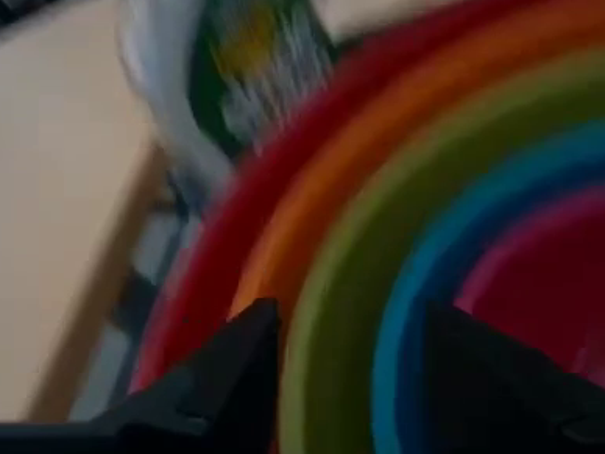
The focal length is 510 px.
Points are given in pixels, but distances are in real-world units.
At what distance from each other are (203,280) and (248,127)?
9.7 centimetres

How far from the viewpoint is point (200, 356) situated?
0.247 ft

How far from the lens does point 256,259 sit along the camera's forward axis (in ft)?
0.490

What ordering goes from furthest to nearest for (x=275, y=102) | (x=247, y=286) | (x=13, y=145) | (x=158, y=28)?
1. (x=13, y=145)
2. (x=275, y=102)
3. (x=158, y=28)
4. (x=247, y=286)

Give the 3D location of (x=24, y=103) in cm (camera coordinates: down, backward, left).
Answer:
(-13.3, -55.1, 30.0)

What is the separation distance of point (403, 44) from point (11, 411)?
0.270m

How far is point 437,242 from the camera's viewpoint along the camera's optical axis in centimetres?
13.2

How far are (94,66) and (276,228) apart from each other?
17.25 inches

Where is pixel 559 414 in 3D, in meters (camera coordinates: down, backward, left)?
(0.022, -0.059, -0.031)

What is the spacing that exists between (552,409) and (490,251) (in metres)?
0.075

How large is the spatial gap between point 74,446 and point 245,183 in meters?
0.128

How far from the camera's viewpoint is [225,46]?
209 mm

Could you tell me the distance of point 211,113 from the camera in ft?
0.702

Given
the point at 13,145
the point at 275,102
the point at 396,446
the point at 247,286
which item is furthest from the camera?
the point at 13,145

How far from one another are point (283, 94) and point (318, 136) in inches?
3.02

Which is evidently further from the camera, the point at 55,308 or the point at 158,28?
the point at 55,308

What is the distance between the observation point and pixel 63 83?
1.717 ft

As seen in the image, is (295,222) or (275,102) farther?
(275,102)

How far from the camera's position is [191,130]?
0.217m

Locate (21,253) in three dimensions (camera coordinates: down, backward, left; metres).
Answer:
(0.019, -0.370, 0.205)

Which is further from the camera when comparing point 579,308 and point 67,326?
point 67,326

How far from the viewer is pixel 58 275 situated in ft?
1.073

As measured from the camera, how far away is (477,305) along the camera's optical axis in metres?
0.129
